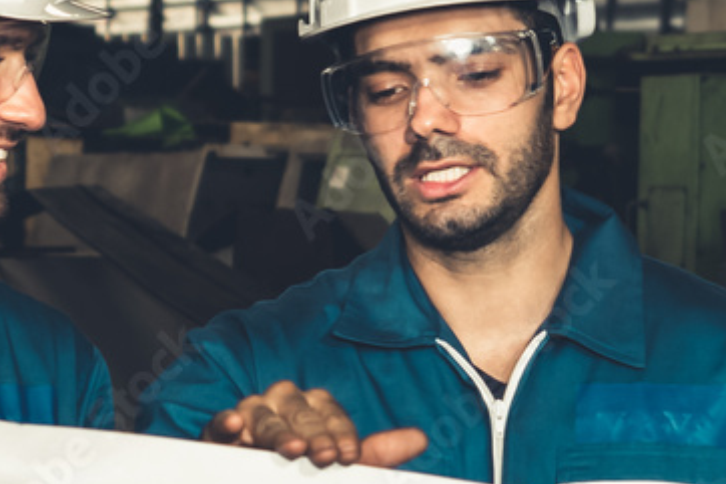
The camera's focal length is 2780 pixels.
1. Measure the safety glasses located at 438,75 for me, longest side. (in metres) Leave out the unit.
0.19
